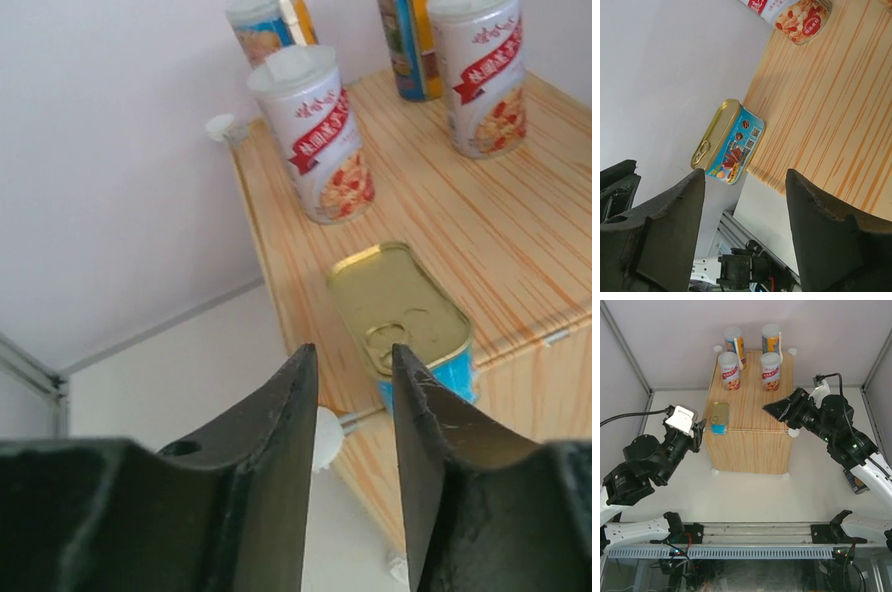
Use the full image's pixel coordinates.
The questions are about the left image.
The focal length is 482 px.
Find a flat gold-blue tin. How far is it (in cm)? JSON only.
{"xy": [406, 311], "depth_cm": 24.6}
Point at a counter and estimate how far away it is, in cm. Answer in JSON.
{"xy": [580, 209], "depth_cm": 33.2}
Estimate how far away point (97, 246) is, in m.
0.689
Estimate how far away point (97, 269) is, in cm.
71.3
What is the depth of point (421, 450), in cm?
7.6
